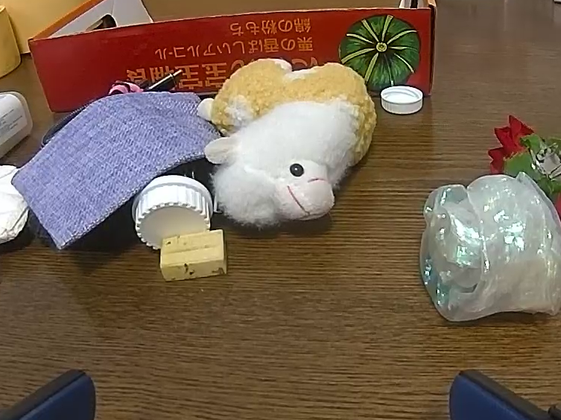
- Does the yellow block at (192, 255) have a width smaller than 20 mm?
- No.
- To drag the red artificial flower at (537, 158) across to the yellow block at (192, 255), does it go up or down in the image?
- Down.
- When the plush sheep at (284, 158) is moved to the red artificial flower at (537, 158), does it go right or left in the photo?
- Right.
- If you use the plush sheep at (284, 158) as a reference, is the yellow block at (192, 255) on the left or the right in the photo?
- Left.
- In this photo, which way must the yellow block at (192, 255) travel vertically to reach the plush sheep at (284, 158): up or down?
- Up.
